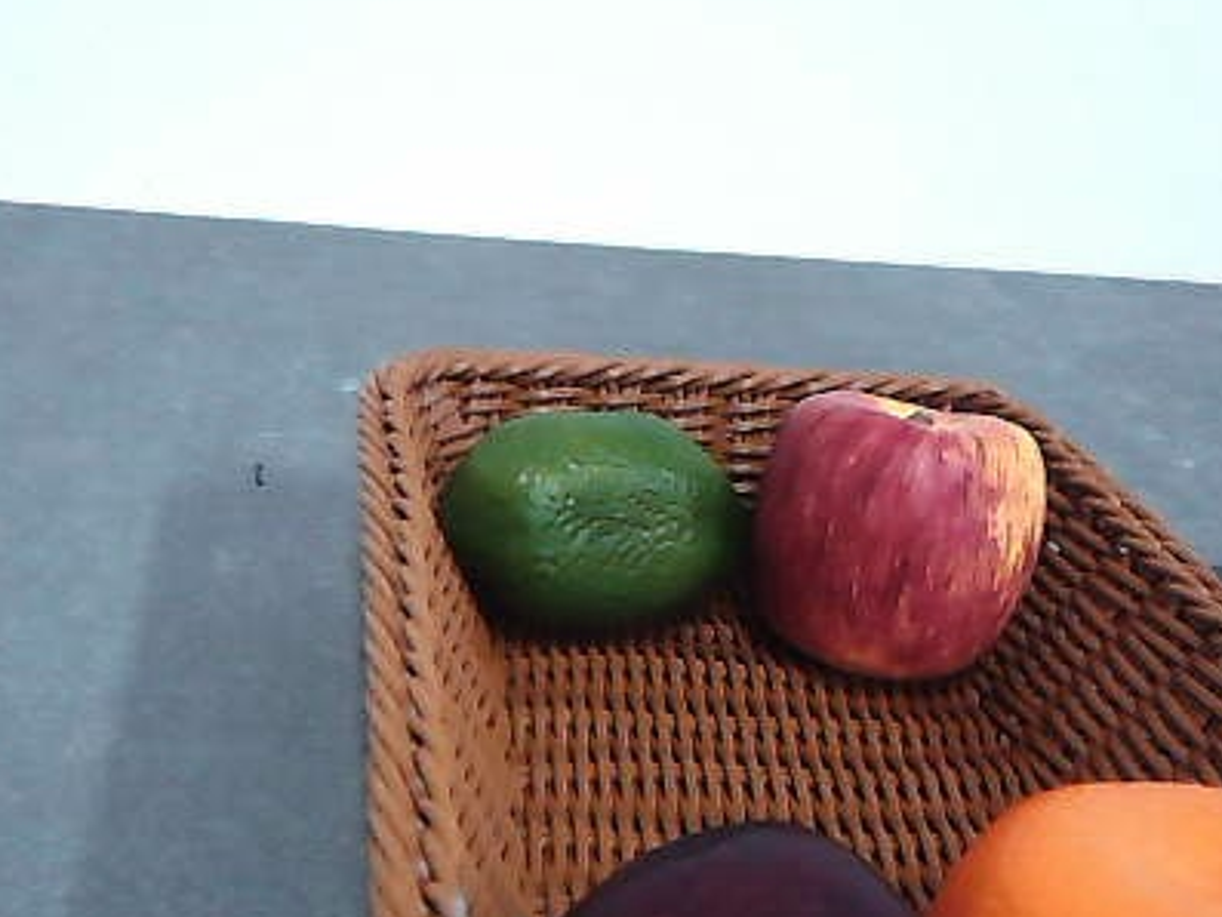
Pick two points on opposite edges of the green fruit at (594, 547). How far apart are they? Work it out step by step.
Actual size ≈ 5.7 cm
Endpoints: (594, 413), (594, 632)
Size in the image = 632 − 413 = 219 px
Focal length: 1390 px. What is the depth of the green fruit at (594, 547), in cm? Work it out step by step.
Distance = focal length × actual size / size in the image = 1390 × 5.7 / 219 = 36.2 cm
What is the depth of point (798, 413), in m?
0.359
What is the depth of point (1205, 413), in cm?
59.5
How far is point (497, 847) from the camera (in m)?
0.277
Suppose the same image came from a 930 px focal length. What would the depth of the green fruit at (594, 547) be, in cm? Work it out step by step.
Distance = focal length × actual size / size in the image = 930 × 5.7 / 219 = 24.2 cm
